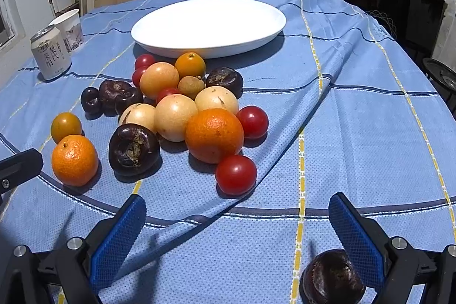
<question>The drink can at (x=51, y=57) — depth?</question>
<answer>Somewhere near 27.8 centimeters.</answer>
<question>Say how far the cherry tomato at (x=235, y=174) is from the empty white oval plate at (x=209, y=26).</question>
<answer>About 32.2 centimeters apart.</answer>
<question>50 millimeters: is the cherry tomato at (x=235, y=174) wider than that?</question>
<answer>No.</answer>
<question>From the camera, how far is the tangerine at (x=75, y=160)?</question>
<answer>Approximately 15.2 centimeters.</answer>
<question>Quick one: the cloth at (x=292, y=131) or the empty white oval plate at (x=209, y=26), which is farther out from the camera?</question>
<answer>The empty white oval plate is more distant.</answer>
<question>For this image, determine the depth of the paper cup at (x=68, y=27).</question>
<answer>About 32.4 centimeters from the camera.</answer>
